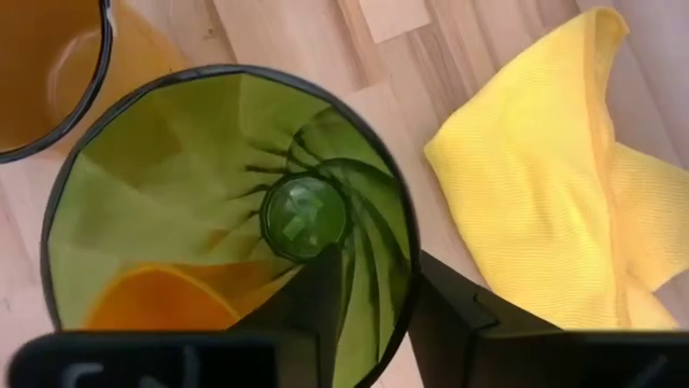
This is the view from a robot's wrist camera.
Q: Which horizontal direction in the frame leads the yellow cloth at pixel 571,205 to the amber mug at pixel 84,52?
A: left
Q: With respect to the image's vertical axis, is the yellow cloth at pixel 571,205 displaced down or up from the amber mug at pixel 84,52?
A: down
